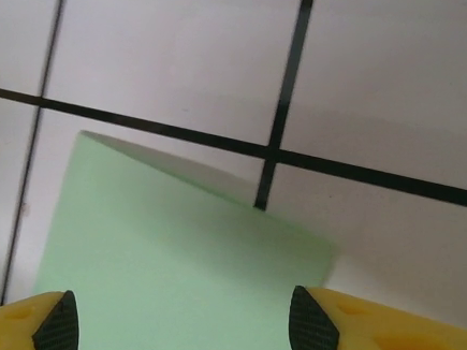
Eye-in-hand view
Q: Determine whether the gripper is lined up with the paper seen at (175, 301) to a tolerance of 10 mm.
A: no
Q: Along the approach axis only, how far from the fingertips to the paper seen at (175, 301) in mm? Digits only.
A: 33
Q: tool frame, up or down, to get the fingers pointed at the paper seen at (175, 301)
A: down
